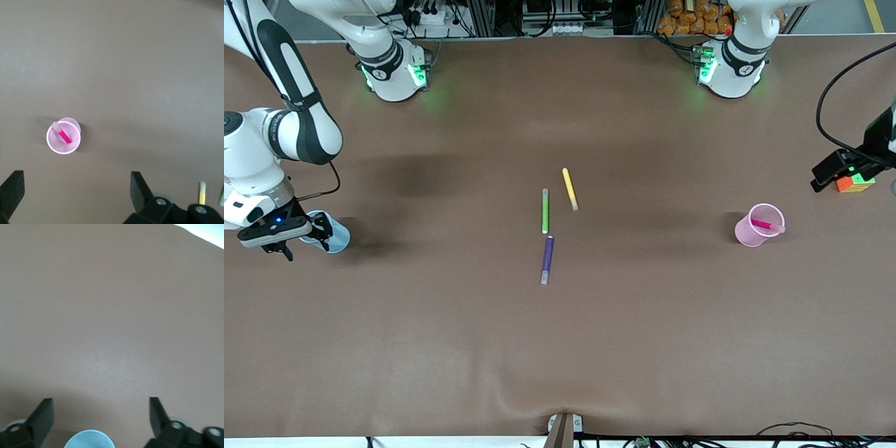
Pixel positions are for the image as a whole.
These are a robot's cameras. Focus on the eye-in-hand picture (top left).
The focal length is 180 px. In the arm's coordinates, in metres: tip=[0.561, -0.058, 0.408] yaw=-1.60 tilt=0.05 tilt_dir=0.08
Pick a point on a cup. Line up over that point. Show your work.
Cup: at (55, 145)
Going straight down, the gripper lands at: (86, 129)
Gap right in the picture ≈ -0.087 m
Gap up in the picture ≈ -0.038 m
Picture right, in the arm's axes = (cos(yaw), sin(yaw)) = (cos(-1.60), sin(-1.60)) = (-0.029, -1.000)
Picture up, in the arm's axes = (-sin(yaw), cos(yaw)) = (1.000, -0.029)
Move = gap right · picture right + gap up · picture up = -0.087 · (-0.029, -1.000) + (-0.038) · (1.000, -0.029) = (-0.035, 0.088) m
New position = tip + move = (0.561, -0.058) + (-0.035, 0.088) = (0.526, 0.030) m
Length of the move = √((-0.035)² + 0.088²) = 0.095 m
Already lined up (within 0.02 m)? 0.095 ≥ 0.02, so no
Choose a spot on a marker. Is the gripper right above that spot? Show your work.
Marker: at (62, 135)
Going straight down, the gripper lands at: (86, 129)
Gap right in the picture ≈ -0.066 m
Gap up in the picture ≈ -0.009 m
Picture right, in the arm's axes = (cos(yaw), sin(yaw)) = (cos(-1.60), sin(-1.60)) = (-0.029, -1.000)
Picture up, in the arm's axes = (-sin(yaw), cos(yaw)) = (1.000, -0.029)
Move = gap right · picture right + gap up · picture up = -0.066 · (-0.029, -1.000) + (-0.009) · (1.000, -0.029) = (-0.007, 0.066) m
New position = tip + move = (0.561, -0.058) + (-0.007, 0.066) = (0.554, 0.008) m
Length of the move = √((-0.007)² + 0.066²) = 0.066 m
Lined up (within 0.02 m)? 0.066 ≥ 0.02, so no
